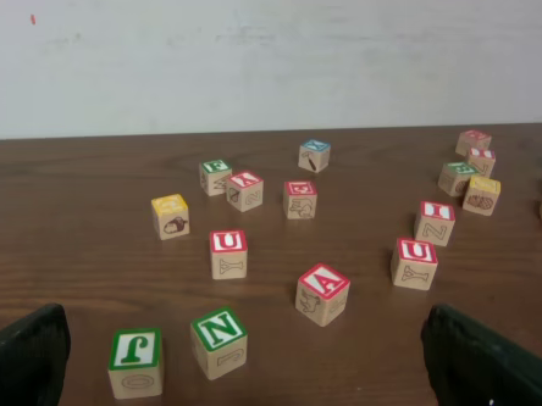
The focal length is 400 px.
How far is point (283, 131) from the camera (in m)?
0.630
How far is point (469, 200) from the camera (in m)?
0.440
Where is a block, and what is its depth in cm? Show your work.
Position in the image: (321, 293)
Endpoints: (305, 316), (337, 271)
Apparent size = sqrt((337 - 305)^2 + (316 - 271)^2) = 55 px
Actual size: about 4.3 cm
Distance from the camera = focal length * actual size / apparent size = 400 * 4.3 / 55 = 31.3 cm
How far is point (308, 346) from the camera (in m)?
0.291
